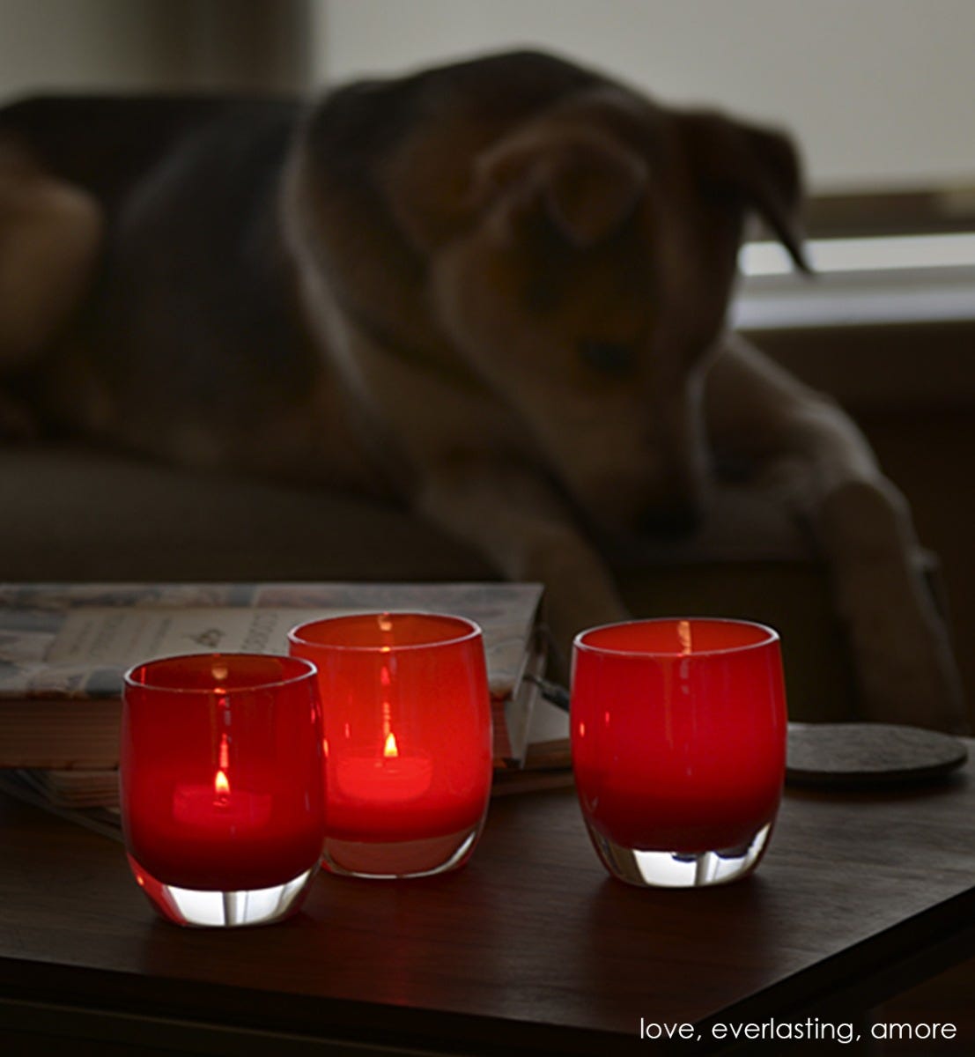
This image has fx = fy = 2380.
Say whether the round gray coaster at x=868, y=755 is located less than 500 mm from the camera that shot this.
No
How far back from the lens is the red glass votive candle holder at x=223, y=784 (mm)?
844 mm
How far does the surface at x=631, y=904 lie from the point of view of this shot (mm)?
879 mm
Report the point-to-point distance between the red glass votive candle holder at x=223, y=784 and the surface at x=631, y=904. Use mm.
158 mm
